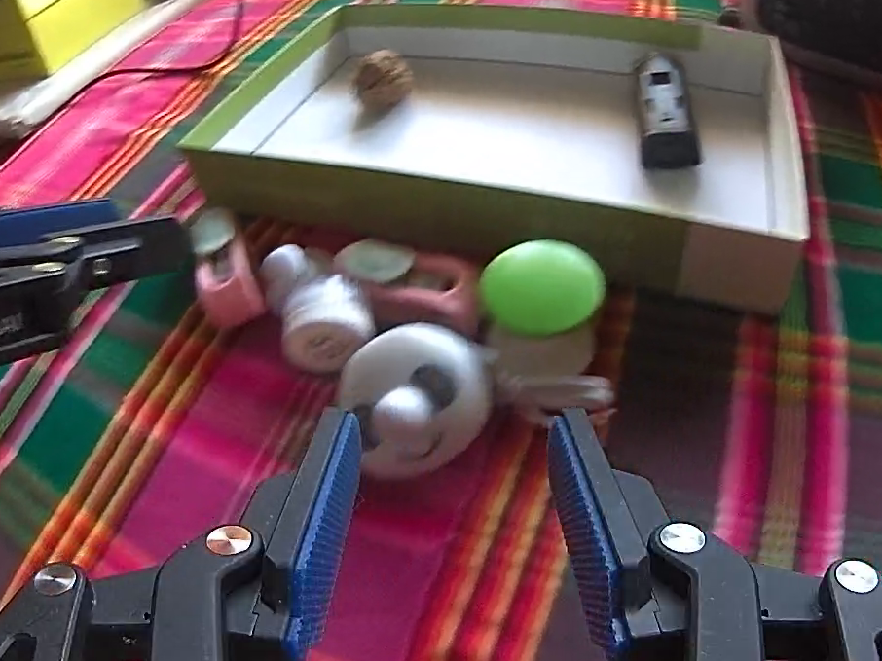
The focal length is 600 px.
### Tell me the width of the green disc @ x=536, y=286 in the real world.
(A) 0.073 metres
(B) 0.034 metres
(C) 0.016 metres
(B)

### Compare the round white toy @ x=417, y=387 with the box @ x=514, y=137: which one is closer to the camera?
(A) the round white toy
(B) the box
(A)

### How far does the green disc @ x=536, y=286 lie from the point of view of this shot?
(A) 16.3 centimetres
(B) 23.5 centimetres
(A)

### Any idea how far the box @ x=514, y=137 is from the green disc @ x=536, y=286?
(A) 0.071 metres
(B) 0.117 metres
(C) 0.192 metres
(B)

